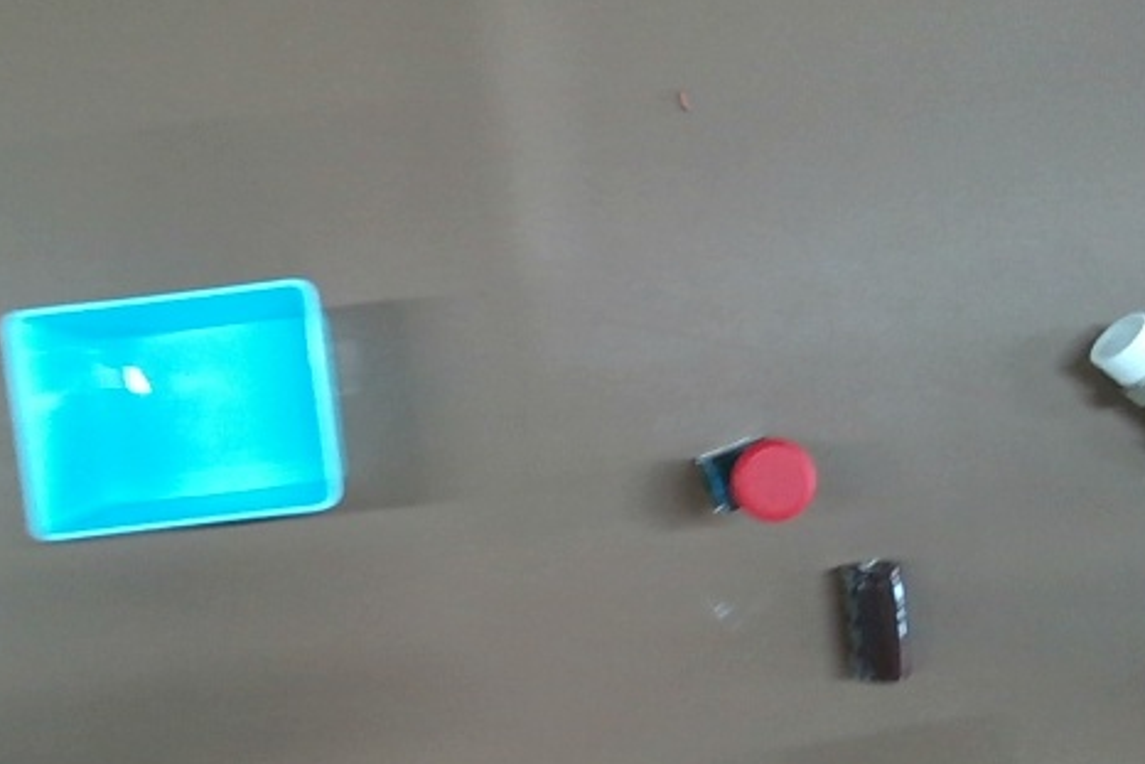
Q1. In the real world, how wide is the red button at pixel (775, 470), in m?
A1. About 0.039 meters

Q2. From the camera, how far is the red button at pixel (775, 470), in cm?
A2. About 43.8 centimeters

